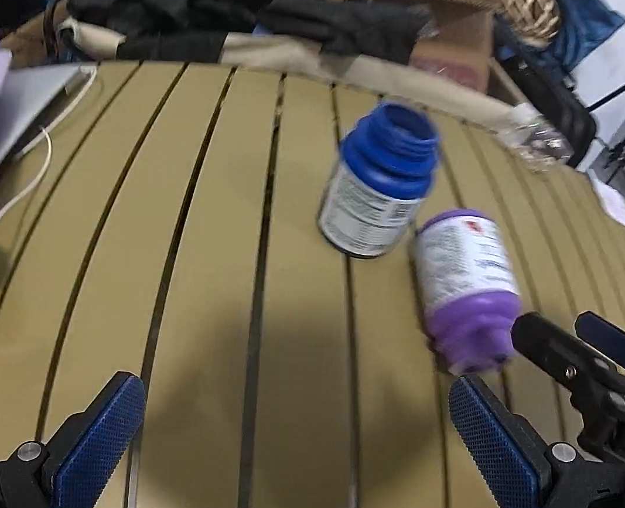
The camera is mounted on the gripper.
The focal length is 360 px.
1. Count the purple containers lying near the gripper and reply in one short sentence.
There is one purple container.
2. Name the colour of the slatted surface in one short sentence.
The slatted surface is tan.
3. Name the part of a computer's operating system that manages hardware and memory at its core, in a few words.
The kernel
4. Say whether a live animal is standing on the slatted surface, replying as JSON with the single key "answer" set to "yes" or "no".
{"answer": "no"}
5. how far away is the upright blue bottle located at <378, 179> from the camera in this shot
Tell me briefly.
Maybe 0.199 meters.
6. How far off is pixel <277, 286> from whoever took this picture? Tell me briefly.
Around 0.224 meters.
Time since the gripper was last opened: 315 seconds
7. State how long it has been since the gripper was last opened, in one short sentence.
It has been 315 seconds since the gripper was last opened.
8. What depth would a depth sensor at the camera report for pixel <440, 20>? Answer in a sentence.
It's 0.466 meters away.
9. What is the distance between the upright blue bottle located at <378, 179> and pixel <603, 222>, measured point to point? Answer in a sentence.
The distance is about 0.448 meters.
